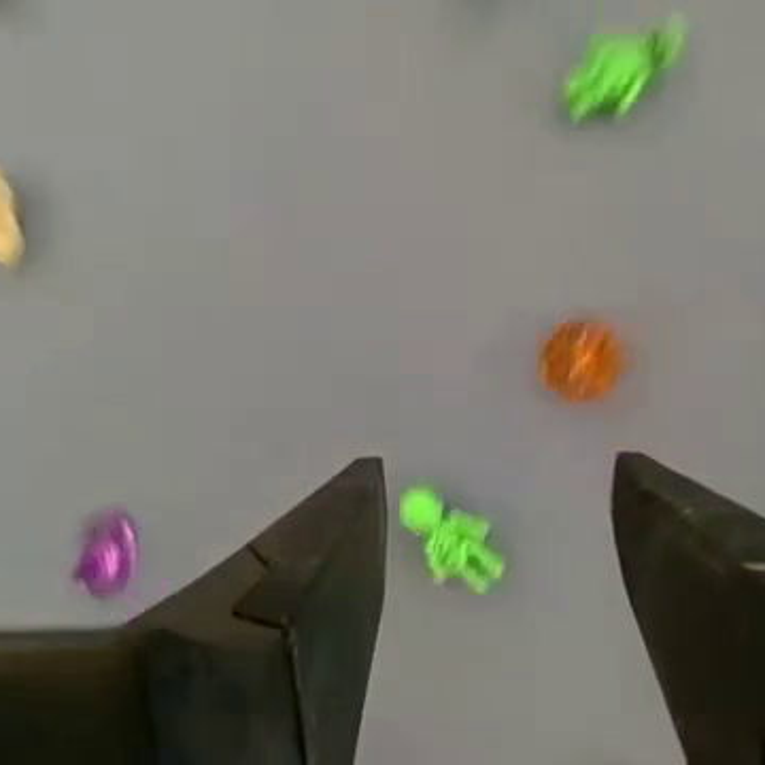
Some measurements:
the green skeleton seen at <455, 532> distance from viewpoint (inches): 8
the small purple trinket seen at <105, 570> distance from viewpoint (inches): 8
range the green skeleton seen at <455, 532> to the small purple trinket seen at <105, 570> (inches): 4
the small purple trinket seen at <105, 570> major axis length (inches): 1
